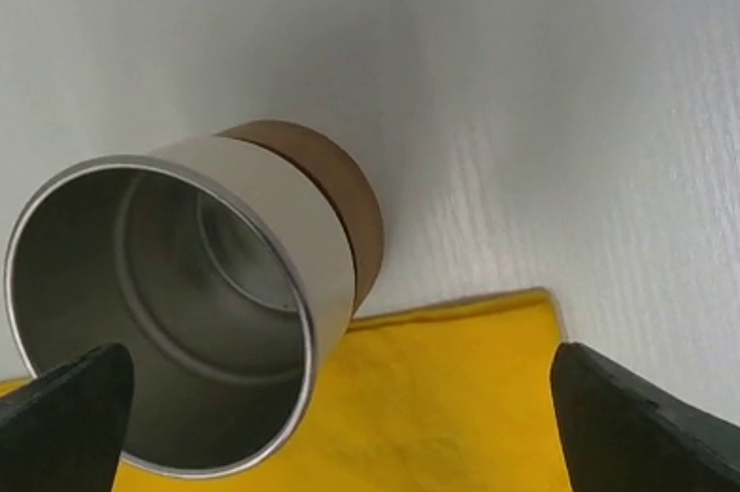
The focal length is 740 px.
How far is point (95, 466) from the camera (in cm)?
12.5
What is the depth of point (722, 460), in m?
0.086
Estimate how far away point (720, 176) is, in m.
0.193
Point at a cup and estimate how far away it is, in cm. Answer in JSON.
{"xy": [221, 255], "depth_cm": 24.3}
